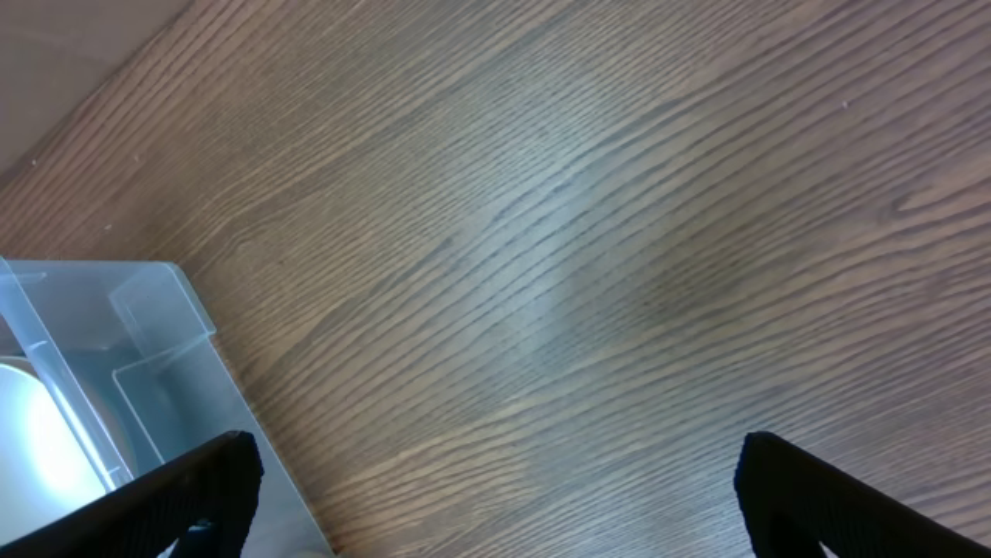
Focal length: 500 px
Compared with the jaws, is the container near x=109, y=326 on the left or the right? left
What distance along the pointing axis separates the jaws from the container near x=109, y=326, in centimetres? 23.3 cm
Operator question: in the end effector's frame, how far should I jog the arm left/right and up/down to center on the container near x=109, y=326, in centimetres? 27.3 cm left, 10.7 cm down
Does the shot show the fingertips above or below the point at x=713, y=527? above
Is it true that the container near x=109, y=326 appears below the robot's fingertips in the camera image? no
